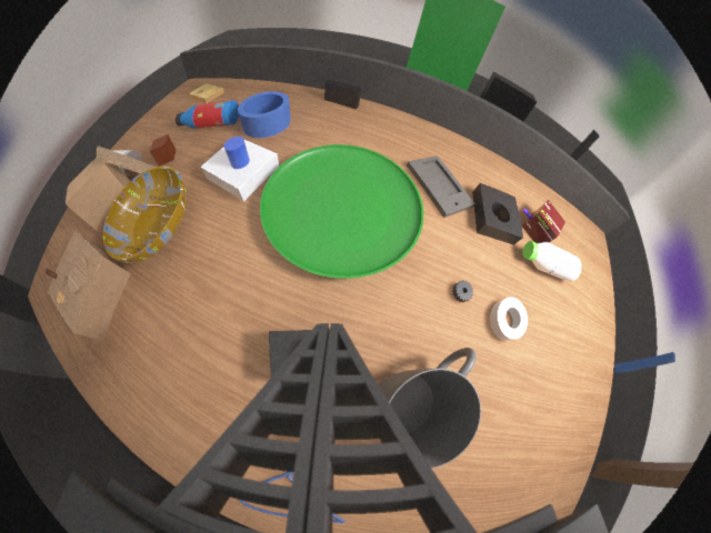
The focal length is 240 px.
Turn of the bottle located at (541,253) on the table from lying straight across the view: 13°
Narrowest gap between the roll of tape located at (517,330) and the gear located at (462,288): 4.2 cm
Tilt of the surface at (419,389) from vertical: 90°
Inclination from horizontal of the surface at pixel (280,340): 0°
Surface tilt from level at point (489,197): 1°
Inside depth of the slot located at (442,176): 0.8 cm
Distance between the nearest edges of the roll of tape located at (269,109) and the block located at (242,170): 3.4 cm
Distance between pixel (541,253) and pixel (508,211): 9.1 cm
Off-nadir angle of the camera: 22°
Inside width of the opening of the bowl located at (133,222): 15.6 cm
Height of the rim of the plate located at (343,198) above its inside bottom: 1.7 cm
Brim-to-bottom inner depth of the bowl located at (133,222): 4.5 cm
